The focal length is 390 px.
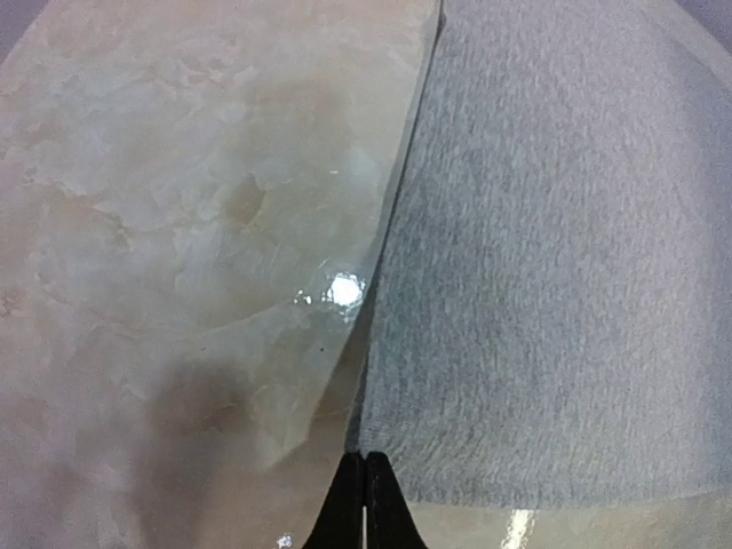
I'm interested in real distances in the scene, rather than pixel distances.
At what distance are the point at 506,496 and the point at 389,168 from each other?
154 mm

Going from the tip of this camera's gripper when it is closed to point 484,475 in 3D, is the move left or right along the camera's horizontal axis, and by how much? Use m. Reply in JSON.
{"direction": "right", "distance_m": 0.051}

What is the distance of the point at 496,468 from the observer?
0.480 ft

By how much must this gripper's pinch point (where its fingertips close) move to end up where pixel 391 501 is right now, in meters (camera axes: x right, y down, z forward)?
(0.005, -0.006, -0.024)

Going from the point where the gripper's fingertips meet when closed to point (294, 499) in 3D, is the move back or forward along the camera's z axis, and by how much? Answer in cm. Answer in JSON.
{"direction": "forward", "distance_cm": 3.5}

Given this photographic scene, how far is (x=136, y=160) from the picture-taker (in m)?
0.141

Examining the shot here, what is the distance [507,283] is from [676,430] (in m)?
0.160

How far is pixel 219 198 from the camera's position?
0.478 feet

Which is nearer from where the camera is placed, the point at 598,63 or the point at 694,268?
the point at 694,268

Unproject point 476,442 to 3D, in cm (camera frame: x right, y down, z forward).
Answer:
(4.7, 7.2, 14.7)

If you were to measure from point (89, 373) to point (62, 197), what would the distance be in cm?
7.5

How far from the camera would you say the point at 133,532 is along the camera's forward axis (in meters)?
0.110

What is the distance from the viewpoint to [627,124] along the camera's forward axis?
0.700 feet

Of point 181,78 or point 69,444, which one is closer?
point 69,444

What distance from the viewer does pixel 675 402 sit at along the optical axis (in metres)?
0.176

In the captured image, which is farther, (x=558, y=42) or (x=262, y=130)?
(x=558, y=42)

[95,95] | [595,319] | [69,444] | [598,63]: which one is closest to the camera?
[69,444]

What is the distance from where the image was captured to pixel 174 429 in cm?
12.4

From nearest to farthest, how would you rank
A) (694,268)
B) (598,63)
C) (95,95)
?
(95,95), (694,268), (598,63)

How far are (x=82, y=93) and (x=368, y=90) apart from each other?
0.141 metres

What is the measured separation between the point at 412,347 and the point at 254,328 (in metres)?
0.061

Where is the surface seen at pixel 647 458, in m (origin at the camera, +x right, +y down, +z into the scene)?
(0.164, 0.109, 0.164)

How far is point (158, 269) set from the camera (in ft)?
0.443

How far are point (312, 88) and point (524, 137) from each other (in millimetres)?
111

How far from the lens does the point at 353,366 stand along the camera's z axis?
143mm

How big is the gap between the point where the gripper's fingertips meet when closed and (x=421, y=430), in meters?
0.057

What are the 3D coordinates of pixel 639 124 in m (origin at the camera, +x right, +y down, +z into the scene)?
(0.199, -0.104, 0.218)
